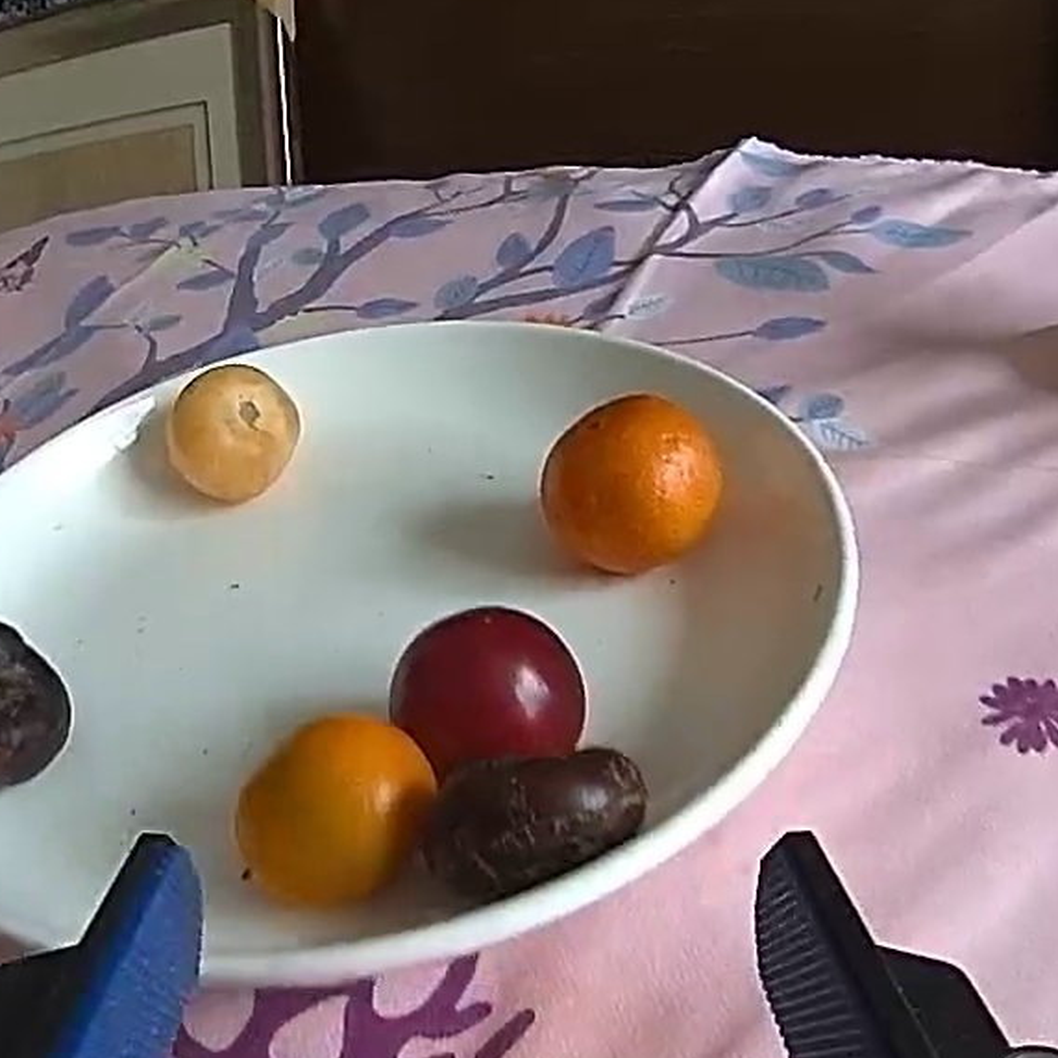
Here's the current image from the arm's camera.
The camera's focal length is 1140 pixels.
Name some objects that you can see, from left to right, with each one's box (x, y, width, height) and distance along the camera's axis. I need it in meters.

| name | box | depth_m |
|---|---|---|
| pale yellow round fruit | [165, 364, 135, 139] | 0.341 |
| orange fruit | [235, 714, 202, 192] | 0.207 |
| dark brown chestnut | [420, 749, 227, 152] | 0.191 |
| orange fruit | [540, 394, 183, 181] | 0.279 |

